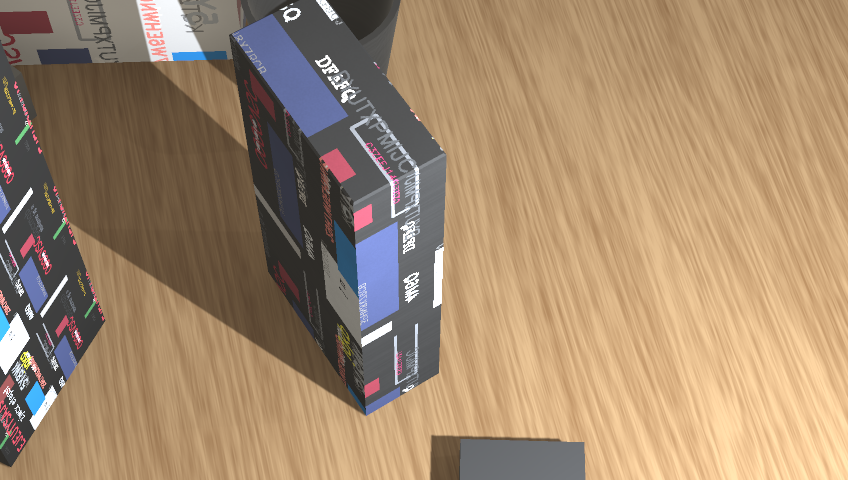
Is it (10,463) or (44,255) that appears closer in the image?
(44,255)

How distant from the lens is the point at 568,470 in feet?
2.192

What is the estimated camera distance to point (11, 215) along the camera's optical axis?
23.37 inches

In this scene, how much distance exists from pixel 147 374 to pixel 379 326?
133 millimetres

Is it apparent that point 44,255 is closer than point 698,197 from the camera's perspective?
Yes

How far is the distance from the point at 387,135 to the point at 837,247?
282 millimetres

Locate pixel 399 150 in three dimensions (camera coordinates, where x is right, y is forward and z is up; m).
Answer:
(-0.008, 0.551, 0.031)

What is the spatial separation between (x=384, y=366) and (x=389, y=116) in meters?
0.145

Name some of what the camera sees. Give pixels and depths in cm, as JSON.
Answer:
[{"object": "box", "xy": [345, 198], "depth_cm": 54.5}]

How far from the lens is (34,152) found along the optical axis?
0.591 metres

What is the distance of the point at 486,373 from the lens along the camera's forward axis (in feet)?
2.329

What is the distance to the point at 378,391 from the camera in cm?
68.4

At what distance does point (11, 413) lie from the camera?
66.4 centimetres

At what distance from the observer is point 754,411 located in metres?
0.702

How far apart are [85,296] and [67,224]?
55 mm

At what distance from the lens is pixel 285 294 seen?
72.4 cm

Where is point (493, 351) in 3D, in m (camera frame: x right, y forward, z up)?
(0.031, 0.715, -0.050)
